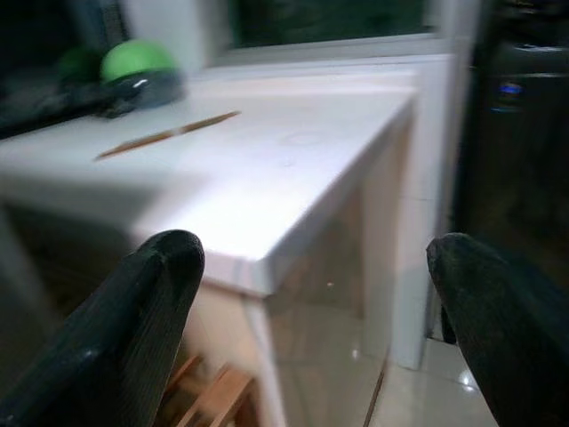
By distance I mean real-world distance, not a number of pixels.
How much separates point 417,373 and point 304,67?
878 millimetres

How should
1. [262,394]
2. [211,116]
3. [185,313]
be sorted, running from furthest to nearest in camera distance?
[211,116] > [262,394] > [185,313]

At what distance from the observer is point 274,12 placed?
2.951 feet

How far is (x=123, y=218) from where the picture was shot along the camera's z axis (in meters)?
0.370

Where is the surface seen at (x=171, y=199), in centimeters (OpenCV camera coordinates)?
(-12.6, -1.5, 39.2)

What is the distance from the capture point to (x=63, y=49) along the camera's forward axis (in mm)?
947

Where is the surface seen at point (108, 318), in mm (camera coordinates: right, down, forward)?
(-31, 18, 62)

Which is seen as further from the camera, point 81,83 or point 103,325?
point 81,83

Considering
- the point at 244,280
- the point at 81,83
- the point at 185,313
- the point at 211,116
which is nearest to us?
the point at 185,313

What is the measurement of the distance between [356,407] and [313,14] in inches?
36.26

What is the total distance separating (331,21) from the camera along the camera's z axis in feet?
2.823

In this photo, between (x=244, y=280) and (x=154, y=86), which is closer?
(x=244, y=280)

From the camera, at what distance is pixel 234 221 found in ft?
1.110

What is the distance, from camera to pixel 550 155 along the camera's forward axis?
2.644ft

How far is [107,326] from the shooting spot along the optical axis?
0.198ft

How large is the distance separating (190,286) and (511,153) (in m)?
0.921

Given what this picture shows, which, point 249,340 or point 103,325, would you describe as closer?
point 103,325

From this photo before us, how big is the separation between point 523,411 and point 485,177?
2.992 feet

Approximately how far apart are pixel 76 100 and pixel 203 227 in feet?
2.398

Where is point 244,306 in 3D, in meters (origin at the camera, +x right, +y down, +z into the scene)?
(-0.039, 0.087, 0.336)

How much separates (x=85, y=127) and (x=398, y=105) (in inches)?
25.62

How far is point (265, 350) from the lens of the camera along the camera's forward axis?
36.3 cm

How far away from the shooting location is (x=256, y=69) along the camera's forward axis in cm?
83.3
